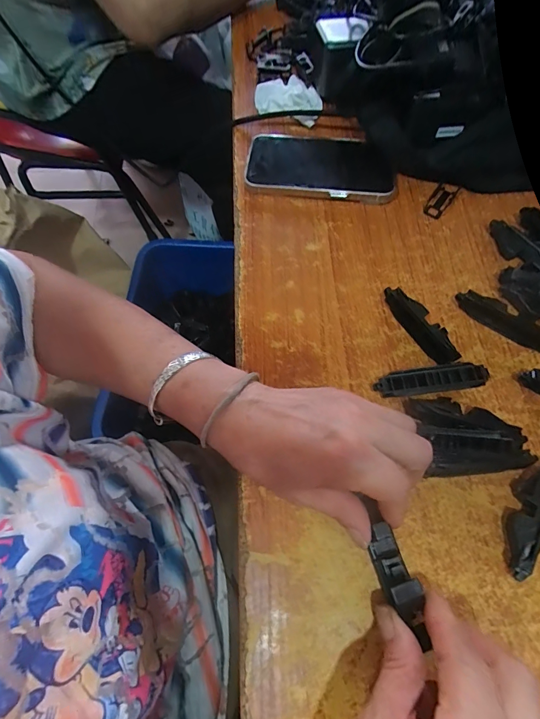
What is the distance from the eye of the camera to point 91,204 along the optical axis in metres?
1.096

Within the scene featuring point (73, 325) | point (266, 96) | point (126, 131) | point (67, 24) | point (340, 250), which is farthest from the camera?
point (126, 131)

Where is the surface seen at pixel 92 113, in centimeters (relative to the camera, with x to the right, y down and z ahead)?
(-30.5, -42.4, 61.8)

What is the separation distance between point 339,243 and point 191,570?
341 millimetres

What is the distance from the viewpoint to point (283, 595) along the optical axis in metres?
0.233

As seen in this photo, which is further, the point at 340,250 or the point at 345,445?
the point at 340,250

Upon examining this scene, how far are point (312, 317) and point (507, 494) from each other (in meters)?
0.194

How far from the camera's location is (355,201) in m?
0.359

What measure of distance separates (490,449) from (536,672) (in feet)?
0.431

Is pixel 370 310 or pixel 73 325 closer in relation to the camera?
pixel 73 325

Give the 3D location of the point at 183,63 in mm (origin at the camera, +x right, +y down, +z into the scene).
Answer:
(-140, -479, 581)

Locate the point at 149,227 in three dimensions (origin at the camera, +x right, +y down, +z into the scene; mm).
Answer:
(-360, -396, 1076)

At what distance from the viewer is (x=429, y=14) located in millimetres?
326

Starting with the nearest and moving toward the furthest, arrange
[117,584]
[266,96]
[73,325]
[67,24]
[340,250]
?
[117,584], [73,325], [340,250], [266,96], [67,24]

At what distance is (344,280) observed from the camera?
12.81 inches

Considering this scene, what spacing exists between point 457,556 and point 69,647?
235mm

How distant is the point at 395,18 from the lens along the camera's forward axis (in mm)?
332

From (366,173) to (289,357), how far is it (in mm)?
259

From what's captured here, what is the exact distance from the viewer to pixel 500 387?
0.938ft

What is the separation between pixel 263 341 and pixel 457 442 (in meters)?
0.163

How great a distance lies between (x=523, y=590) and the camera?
23.3 centimetres

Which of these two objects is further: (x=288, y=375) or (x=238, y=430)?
(x=288, y=375)

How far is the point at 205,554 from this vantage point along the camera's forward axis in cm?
36.0
